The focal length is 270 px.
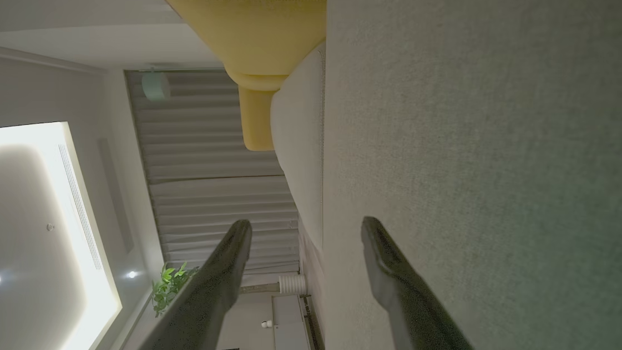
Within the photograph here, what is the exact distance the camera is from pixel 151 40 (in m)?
2.044

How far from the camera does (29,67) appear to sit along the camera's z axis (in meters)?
2.346

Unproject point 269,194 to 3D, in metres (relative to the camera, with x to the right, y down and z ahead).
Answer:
(-0.629, 0.295, 4.095)

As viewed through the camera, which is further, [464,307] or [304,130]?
[304,130]

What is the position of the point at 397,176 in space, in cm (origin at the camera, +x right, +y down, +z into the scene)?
(5.9, 0.1, 19.1)

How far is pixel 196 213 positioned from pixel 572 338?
4.313 meters

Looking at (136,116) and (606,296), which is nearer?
(606,296)

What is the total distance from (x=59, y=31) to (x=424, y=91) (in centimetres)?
234.2

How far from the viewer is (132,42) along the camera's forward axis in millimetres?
2094

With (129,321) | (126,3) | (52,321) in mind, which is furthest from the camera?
(129,321)

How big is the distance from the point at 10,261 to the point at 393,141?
2.987 m

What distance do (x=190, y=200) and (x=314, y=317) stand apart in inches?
94.33

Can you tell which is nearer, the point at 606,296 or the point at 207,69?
the point at 606,296

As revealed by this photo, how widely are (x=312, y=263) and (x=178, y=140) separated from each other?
2449 mm

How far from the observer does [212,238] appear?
13.355 feet

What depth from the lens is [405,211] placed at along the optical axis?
0.182 m

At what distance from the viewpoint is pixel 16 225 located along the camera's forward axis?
2051 mm

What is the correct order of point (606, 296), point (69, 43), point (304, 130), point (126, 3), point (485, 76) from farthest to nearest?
point (69, 43), point (126, 3), point (304, 130), point (485, 76), point (606, 296)

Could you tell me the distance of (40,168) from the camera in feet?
7.865

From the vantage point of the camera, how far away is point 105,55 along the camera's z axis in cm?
247.1

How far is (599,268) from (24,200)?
3341mm

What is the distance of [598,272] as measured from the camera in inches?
3.28

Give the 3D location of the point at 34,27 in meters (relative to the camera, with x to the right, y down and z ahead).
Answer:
(-1.598, -0.860, 1.536)
